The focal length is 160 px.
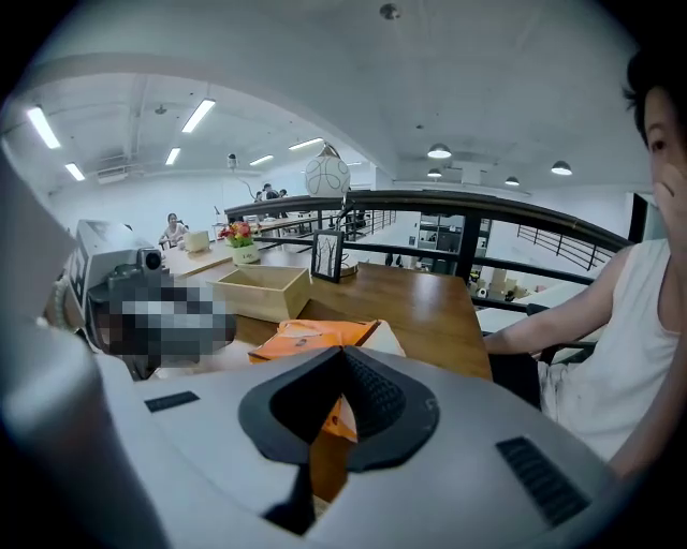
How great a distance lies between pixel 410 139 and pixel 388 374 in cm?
532.1

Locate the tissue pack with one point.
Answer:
(306, 335)

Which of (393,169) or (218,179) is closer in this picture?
(218,179)

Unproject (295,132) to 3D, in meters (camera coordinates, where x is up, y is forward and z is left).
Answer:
(3.815, 3.611, 1.358)

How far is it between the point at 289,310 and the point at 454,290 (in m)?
0.436

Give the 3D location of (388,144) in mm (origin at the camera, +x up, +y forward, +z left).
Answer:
(3360, 3633, -1152)

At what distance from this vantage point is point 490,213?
0.436 m

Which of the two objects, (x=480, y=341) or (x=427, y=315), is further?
(x=427, y=315)

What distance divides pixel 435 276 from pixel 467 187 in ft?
21.615

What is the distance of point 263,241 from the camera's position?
1.014 meters

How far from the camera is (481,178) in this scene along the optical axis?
422.8 cm

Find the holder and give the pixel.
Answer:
(257, 288)

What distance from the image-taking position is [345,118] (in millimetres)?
1993

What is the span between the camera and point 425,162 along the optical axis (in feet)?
15.510

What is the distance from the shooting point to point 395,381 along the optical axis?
6.5 cm

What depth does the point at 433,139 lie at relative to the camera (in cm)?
338.1

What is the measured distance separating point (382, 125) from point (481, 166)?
3.751m

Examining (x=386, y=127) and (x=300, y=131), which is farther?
(x=300, y=131)

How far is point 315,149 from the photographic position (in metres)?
4.323
